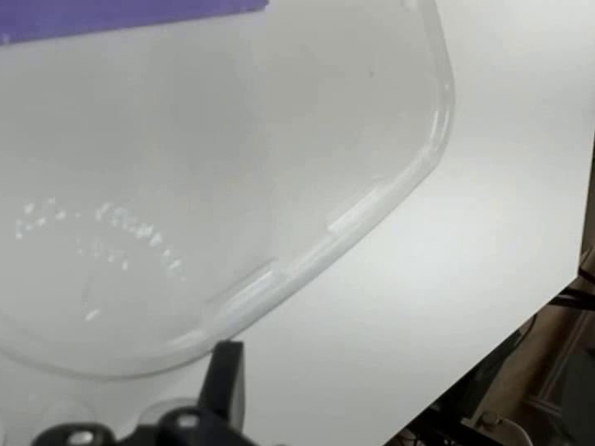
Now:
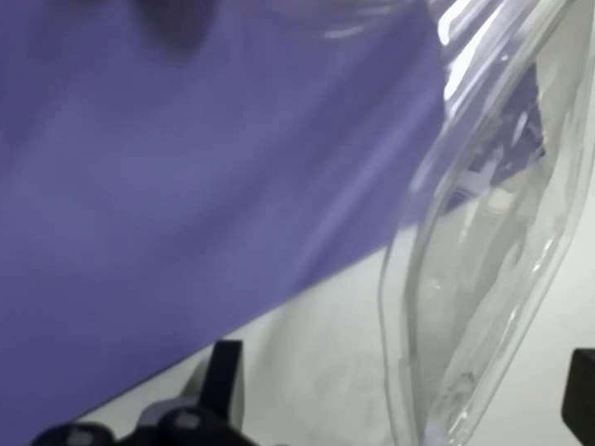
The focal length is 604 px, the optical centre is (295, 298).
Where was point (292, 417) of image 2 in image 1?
out of view
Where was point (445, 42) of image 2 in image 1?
out of view
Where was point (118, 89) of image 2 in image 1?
out of view
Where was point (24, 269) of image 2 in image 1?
out of view
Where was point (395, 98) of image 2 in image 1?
out of view
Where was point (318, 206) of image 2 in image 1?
out of view
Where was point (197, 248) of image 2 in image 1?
out of view
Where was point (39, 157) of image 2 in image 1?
out of view
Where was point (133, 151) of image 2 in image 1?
out of view
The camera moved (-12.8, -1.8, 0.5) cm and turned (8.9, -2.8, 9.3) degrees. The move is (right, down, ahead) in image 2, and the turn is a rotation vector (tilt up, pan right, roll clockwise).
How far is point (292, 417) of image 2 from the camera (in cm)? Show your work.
In image 1: out of view, so can't triangulate
Depth by eye ≈ 18.8 cm
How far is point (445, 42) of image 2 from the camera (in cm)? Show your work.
In image 1: out of view, so can't triangulate
Depth by eye ≈ 22.3 cm
